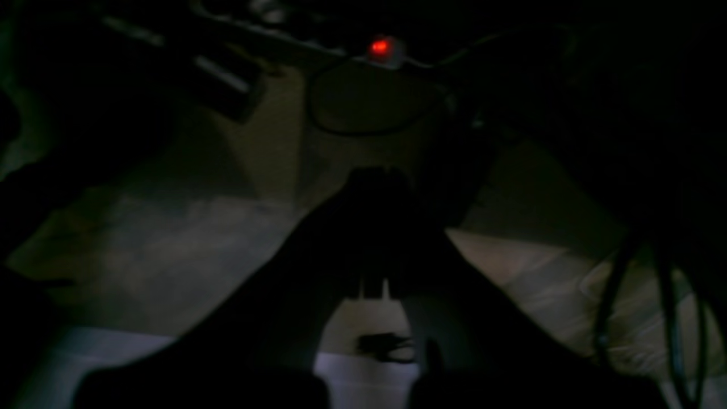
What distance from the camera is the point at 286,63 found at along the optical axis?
1.942 feet

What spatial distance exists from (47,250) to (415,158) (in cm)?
108.0

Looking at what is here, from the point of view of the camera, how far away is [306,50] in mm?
578

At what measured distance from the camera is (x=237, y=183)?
747 millimetres

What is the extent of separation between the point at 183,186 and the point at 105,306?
63.5 centimetres

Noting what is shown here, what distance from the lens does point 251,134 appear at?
0.676 meters

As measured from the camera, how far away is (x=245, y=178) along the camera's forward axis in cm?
73.8

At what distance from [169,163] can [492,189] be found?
2.514 feet

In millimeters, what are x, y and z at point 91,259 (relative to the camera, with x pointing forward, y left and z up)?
(895, 817, -151)

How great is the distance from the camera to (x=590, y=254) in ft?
2.887

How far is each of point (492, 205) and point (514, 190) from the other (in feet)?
0.208

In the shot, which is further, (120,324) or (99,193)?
(120,324)

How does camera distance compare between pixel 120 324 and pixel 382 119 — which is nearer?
pixel 382 119

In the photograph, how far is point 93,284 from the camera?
0.960 meters

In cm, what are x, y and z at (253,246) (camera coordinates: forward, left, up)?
(86.3, 32.4, -10.8)

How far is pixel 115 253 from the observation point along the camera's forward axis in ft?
2.888

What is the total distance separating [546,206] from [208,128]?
32.45 inches

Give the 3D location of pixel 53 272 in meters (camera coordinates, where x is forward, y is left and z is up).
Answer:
(0.930, 0.970, -0.198)

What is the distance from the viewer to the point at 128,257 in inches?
34.99

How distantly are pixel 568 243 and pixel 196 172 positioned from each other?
0.992 meters
